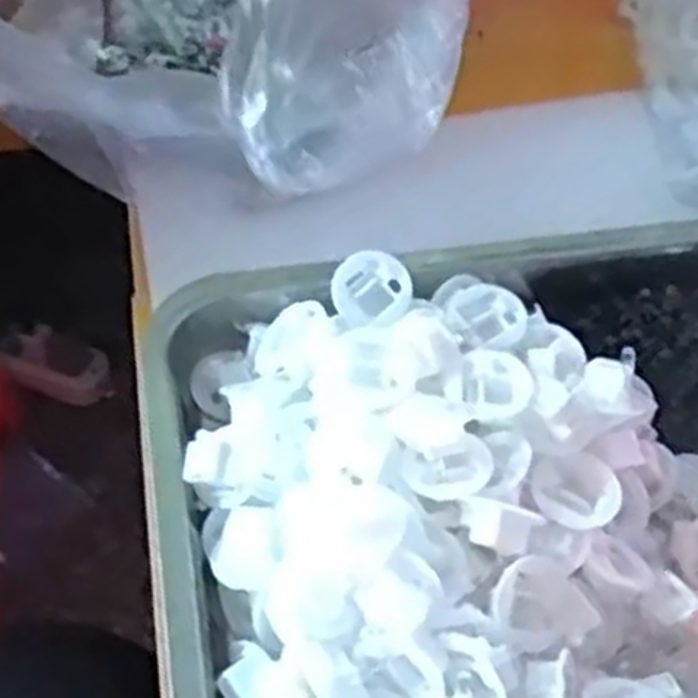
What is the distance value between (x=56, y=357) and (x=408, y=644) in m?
0.83

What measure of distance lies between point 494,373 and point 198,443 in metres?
0.13

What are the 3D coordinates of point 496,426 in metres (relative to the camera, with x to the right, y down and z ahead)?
(0.060, 0.032, 0.450)

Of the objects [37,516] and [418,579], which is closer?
[418,579]

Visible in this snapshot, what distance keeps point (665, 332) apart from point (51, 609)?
77.4 cm

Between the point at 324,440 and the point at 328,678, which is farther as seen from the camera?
the point at 324,440

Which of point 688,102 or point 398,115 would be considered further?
point 688,102

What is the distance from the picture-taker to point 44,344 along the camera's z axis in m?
1.16

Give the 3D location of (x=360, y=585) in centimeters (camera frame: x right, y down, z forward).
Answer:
(0.4, 8.6, 40.2)

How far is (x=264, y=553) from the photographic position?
43.2cm

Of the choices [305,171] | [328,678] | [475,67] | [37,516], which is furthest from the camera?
[37,516]

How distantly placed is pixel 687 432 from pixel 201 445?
22.2cm

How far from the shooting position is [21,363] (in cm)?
114.5

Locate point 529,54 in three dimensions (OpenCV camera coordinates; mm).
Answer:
(116, -189, 701)

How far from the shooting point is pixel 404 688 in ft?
1.33

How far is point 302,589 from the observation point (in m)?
0.41

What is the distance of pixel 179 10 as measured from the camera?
0.60m

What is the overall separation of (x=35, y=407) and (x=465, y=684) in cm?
82.3

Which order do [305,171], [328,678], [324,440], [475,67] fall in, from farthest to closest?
[475,67]
[305,171]
[324,440]
[328,678]

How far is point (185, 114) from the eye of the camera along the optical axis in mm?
547

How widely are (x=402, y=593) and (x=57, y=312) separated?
86.3 centimetres

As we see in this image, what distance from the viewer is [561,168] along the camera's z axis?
627 millimetres

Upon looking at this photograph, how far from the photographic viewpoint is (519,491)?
0.43 metres
